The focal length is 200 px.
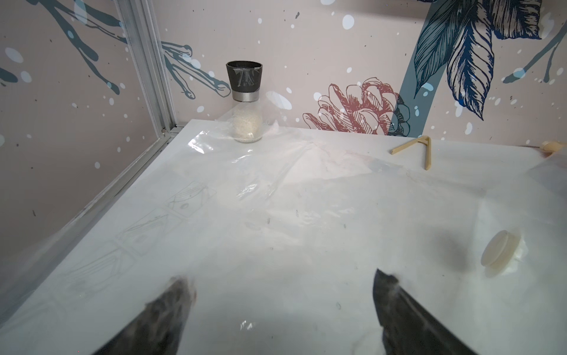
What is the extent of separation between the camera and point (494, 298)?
0.200 metres

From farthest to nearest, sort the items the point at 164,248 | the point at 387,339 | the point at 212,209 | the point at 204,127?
the point at 204,127
the point at 212,209
the point at 164,248
the point at 387,339

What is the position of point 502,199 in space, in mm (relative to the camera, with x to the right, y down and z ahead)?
(358, 39, 323)

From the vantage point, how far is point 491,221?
0.282 meters

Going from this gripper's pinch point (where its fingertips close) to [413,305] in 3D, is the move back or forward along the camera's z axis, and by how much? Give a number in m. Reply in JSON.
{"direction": "back", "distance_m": 0.021}

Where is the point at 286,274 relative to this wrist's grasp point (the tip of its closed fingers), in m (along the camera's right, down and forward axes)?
(0.005, 0.046, 0.109)

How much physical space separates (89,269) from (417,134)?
64.6cm

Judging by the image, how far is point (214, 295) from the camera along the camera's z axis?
185mm

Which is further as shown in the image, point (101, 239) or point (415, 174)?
point (415, 174)

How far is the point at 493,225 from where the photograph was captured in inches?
10.91

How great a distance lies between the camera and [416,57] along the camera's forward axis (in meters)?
0.429

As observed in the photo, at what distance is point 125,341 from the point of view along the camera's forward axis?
0.061m

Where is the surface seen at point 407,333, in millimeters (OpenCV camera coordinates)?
(47, 56, 75)

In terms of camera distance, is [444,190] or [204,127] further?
[204,127]

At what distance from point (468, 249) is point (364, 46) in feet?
1.260

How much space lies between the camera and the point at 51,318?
6.43 inches

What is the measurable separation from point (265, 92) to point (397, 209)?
35.2cm

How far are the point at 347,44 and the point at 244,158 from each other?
31.0 cm

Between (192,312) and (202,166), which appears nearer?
(192,312)

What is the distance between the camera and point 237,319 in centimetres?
17.2

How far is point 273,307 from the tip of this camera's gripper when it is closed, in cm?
10.6

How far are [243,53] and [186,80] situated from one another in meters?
0.144

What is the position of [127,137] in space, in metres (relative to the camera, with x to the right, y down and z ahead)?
(-0.303, -0.066, 0.389)

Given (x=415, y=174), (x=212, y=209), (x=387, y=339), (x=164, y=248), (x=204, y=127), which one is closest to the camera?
(x=387, y=339)

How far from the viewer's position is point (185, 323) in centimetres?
16.7

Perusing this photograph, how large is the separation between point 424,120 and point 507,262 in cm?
39.9

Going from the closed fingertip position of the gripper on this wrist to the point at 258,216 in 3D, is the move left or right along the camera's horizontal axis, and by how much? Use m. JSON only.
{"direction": "left", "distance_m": 0.031}
